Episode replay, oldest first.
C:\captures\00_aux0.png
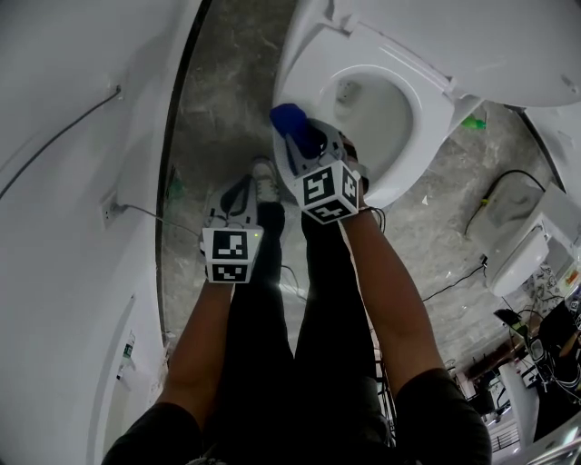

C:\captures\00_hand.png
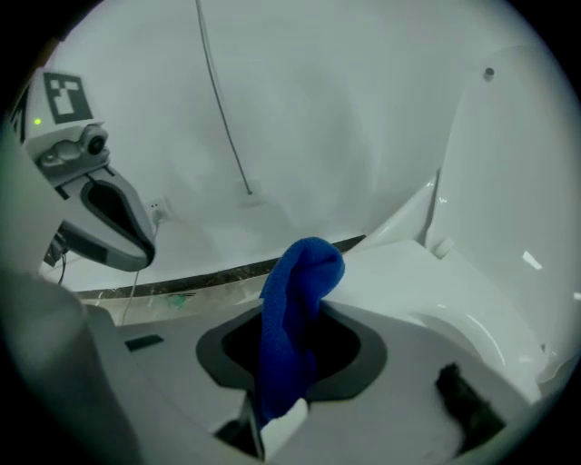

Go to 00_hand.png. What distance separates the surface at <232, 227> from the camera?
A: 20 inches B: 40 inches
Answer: A
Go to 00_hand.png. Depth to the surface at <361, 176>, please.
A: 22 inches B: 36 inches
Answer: A
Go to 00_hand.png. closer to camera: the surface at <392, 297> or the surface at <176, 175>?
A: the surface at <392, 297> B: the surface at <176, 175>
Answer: A
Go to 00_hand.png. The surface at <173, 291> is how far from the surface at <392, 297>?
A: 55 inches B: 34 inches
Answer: B
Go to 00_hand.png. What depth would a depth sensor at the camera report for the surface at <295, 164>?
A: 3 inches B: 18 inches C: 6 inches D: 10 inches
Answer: B
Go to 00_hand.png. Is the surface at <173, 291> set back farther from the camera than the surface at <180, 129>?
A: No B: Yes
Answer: B
